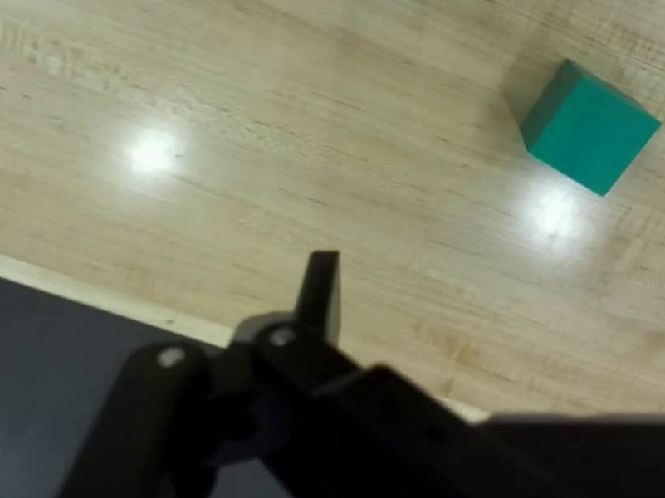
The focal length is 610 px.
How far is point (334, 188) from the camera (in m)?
0.353
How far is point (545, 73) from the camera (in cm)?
31.8
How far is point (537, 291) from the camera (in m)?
0.376
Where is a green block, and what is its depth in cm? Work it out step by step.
Pixel: (593, 132)
Edge pixels: (559, 171), (614, 88)
Apparent size = sqrt((614 - 559)^2 + (171 - 88)^2) = 100 px
True size: about 4.5 cm
Depth = focal length * true size / apparent size = 610 * 4.5 / 100 = 27.4 cm
